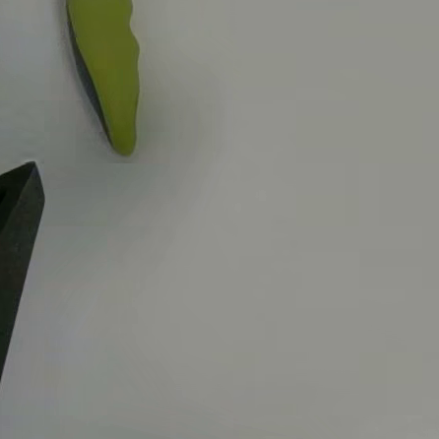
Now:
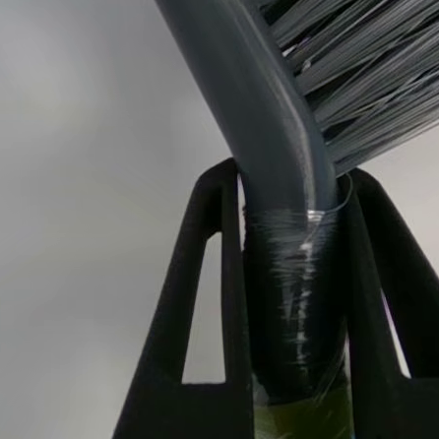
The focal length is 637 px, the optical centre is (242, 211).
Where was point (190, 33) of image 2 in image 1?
out of view
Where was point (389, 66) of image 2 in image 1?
out of view
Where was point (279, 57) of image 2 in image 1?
out of view
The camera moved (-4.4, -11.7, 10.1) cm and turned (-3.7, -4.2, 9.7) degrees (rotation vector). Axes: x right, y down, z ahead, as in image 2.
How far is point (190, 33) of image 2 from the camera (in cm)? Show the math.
Same point in image 1: out of view, so can't triangulate
Depth ≈ 11.4 cm
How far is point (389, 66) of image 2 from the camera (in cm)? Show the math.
Same point in image 1: out of view, so can't triangulate
Depth ≈ 11.9 cm
